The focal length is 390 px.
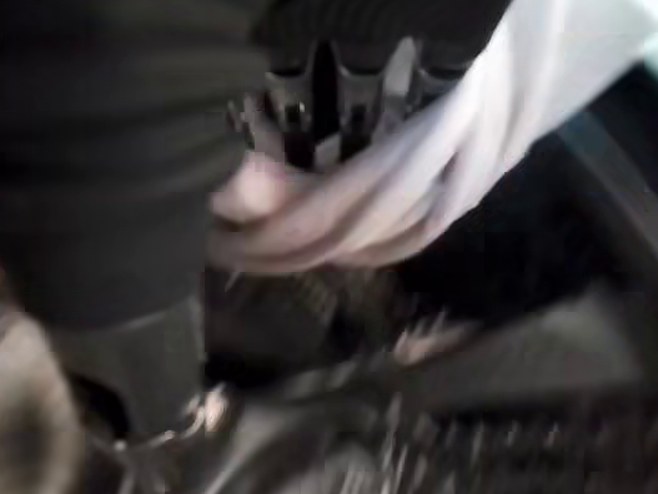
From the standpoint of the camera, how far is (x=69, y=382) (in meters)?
0.07

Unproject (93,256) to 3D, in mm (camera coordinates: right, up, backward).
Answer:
(-35, -1, -57)

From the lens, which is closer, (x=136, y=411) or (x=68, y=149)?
(x=68, y=149)

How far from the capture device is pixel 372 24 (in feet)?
0.22

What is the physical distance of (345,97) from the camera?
0.341 ft

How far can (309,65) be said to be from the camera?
10.2 centimetres

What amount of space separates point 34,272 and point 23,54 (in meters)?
0.03

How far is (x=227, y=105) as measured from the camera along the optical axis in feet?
0.20

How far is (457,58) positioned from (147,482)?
121 mm

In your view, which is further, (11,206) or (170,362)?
(170,362)

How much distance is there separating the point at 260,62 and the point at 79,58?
1.00 inches

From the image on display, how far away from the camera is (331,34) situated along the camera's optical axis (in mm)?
68

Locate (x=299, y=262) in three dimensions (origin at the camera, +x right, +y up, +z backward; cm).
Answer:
(-0.9, -0.5, -12.3)

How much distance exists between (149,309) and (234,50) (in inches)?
1.72

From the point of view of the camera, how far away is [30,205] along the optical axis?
50 mm

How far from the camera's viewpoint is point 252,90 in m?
0.06

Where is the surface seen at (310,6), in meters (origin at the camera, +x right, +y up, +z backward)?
(-0.003, 0.036, -0.062)

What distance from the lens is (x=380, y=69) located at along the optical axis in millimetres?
98

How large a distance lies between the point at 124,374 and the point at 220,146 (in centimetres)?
4.7

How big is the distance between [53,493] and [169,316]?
0.16 m
